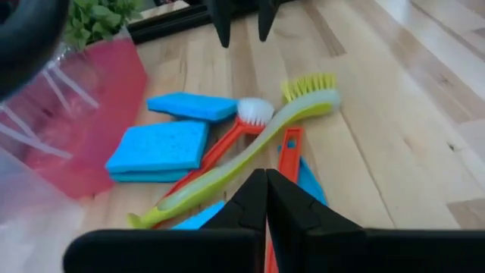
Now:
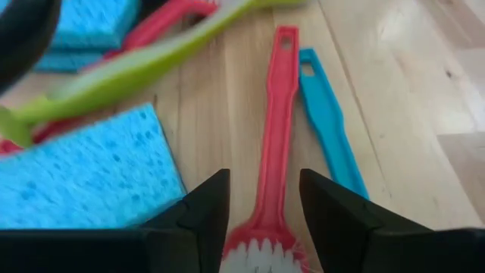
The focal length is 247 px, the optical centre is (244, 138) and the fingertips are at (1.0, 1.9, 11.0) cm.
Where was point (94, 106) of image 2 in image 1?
[186, 210]
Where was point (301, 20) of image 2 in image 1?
[327, 123]
